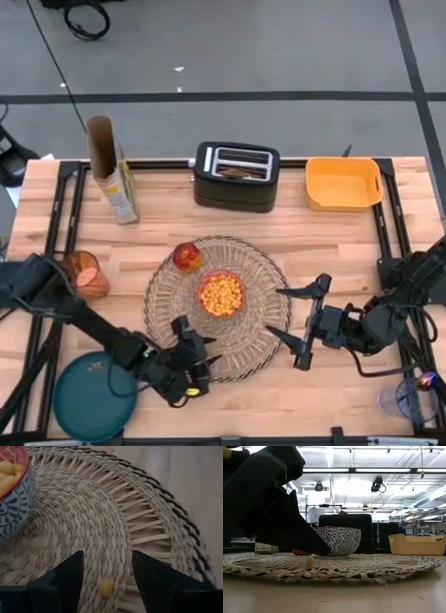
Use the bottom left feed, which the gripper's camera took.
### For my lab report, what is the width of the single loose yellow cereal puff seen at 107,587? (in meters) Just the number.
0.011

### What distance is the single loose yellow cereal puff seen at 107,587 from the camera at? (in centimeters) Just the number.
12.0

